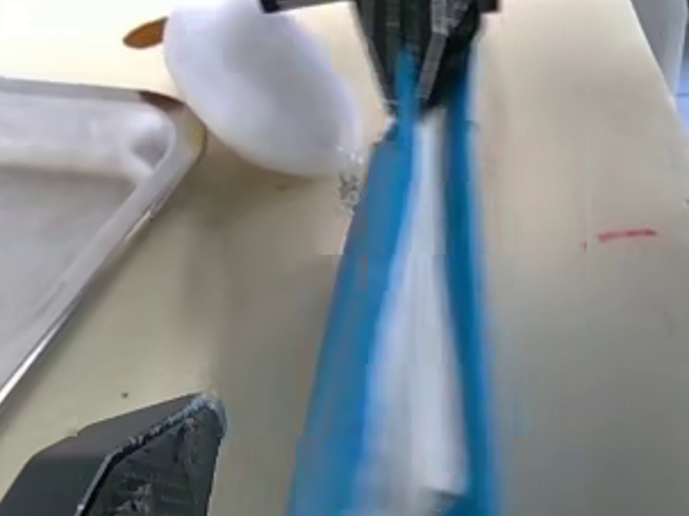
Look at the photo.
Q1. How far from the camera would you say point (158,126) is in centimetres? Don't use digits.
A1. thirty-five centimetres

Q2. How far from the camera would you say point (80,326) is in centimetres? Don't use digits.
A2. twenty-eight centimetres

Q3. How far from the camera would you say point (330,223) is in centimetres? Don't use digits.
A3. thirty-one centimetres

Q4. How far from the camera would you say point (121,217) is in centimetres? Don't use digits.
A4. thirty-one centimetres

